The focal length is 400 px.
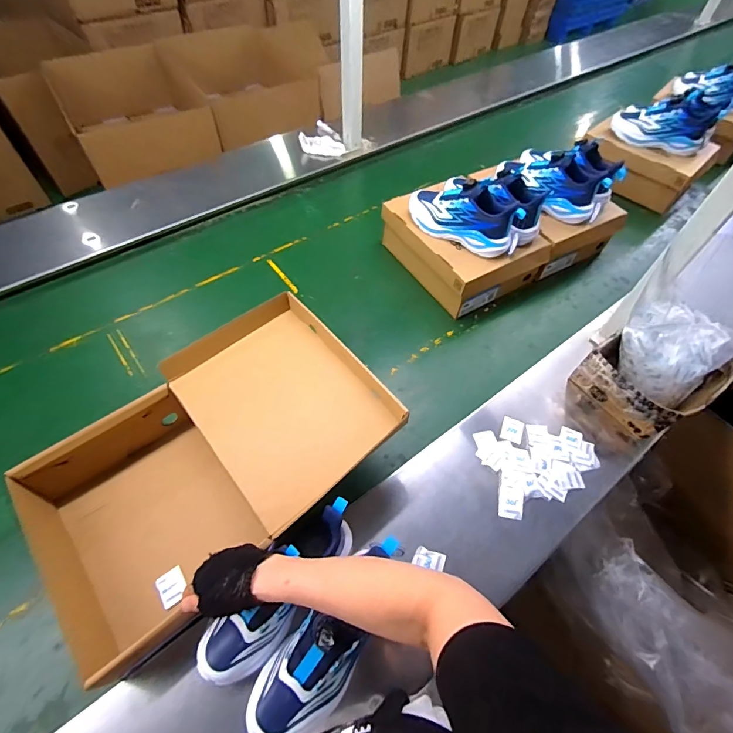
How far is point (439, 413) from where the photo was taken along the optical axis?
0.751 meters

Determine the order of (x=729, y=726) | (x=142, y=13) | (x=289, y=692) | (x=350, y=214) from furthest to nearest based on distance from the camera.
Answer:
(x=142, y=13)
(x=350, y=214)
(x=729, y=726)
(x=289, y=692)

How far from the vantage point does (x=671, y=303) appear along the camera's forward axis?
2.348ft

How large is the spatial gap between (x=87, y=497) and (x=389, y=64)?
2448mm

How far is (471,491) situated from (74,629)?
1.935 feet

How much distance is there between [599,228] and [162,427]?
3.241ft

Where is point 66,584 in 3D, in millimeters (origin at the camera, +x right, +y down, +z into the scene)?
(-425, 309, 568)

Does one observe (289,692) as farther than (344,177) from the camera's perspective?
No

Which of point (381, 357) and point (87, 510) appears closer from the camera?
point (87, 510)

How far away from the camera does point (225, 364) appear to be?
0.658 m

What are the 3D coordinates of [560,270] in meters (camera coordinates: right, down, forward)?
(0.471, -0.233, 0.966)

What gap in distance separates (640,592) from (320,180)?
1214 millimetres

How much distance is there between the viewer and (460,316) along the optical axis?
0.870 m

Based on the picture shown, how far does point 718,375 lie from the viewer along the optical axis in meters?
0.724

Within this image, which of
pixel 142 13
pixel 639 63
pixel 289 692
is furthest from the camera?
pixel 142 13

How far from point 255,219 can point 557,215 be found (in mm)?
740

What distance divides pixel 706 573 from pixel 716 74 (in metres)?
1.436

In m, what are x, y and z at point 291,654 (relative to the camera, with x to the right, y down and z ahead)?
(-0.086, 0.329, 0.457)

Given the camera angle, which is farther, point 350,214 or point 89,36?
point 89,36

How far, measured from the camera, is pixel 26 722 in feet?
1.632

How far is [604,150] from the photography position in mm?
1139

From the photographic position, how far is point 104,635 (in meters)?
0.537

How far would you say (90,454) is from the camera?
2.028ft
